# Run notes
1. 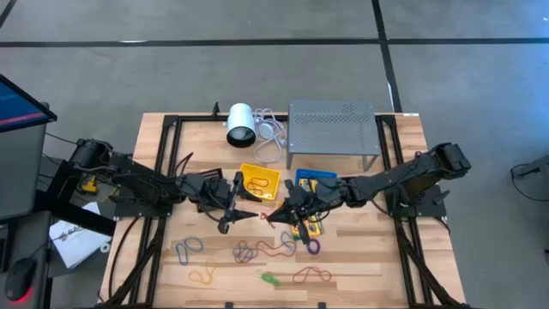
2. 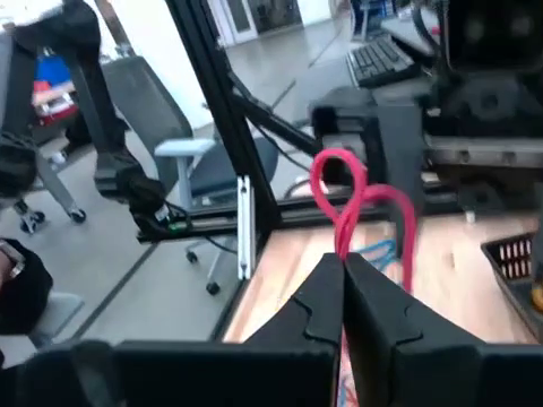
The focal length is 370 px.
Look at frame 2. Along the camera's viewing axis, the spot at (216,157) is 1.887 metres out.
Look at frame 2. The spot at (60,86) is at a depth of 3.450 metres.
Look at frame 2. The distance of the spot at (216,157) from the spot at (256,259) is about 1.367 metres.
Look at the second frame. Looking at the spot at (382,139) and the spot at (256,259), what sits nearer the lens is the spot at (382,139).
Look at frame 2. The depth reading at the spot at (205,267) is 2.177 metres.
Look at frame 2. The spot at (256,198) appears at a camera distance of 0.599 metres.
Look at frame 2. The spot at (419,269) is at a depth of 0.447 metres.
